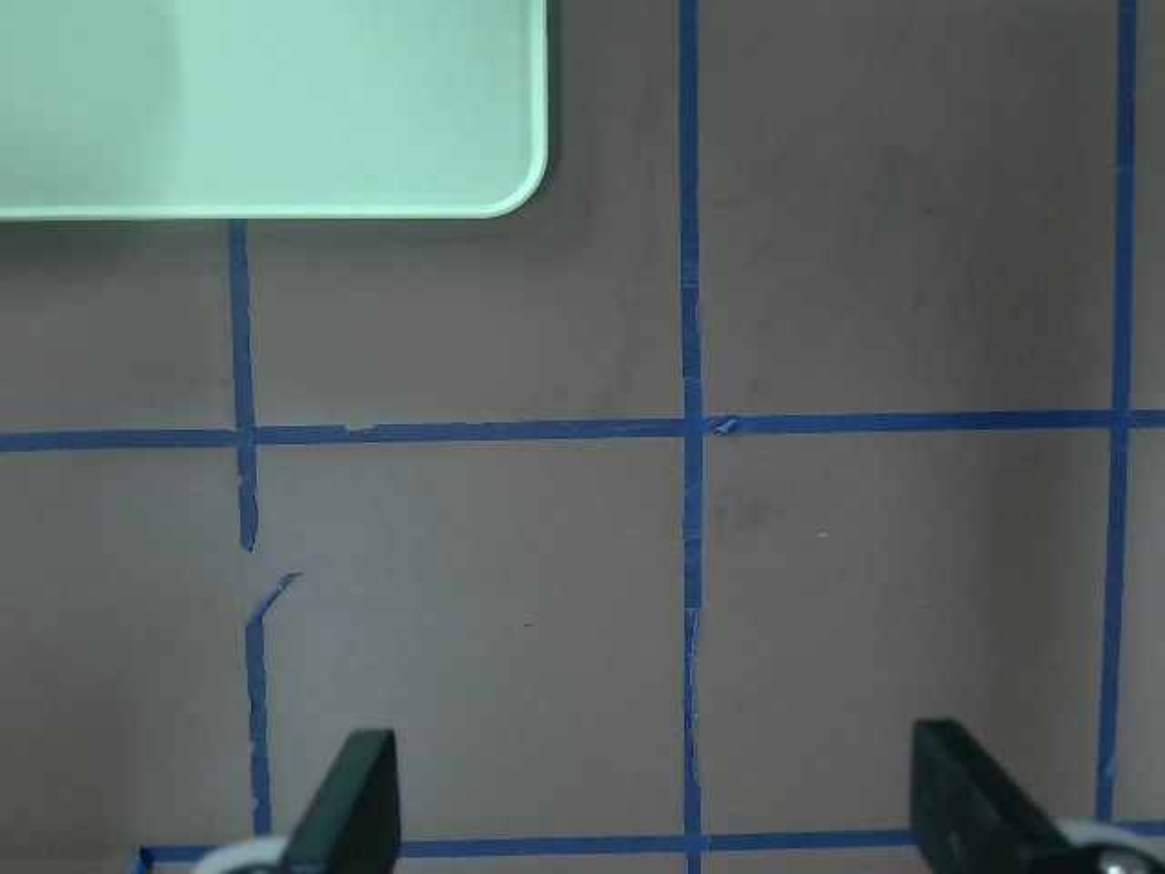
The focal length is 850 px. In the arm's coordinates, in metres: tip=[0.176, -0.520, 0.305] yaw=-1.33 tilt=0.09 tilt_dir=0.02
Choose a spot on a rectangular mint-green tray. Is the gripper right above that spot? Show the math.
Rectangular mint-green tray: pixel (148, 108)
Going straight down, the gripper lands at: (603, 538)
Offset right in the image ≈ -0.232 m
Offset up in the image ≈ 0.233 m
Image right, in the arm's axes = (cos(yaw), sin(yaw)) = (cos(-1.33), sin(-1.33)) = (0.238, -0.971)
Image up, in the arm's axes = (-sin(yaw), cos(yaw)) = (0.971, 0.238)
Move = offset right * image right + offset up * image up = -0.232 * (0.238, -0.971) + 0.233 * (0.971, 0.238) = (0.171, 0.281) m
Goal = tip + move = (0.176, -0.520) + (0.171, 0.281) = (0.347, -0.239) m
Distance to move = sqrt(0.171^2 + 0.281^2) = 0.329 m
Lined up (within 0.02 m)? 0.329 >= 0.02, so no
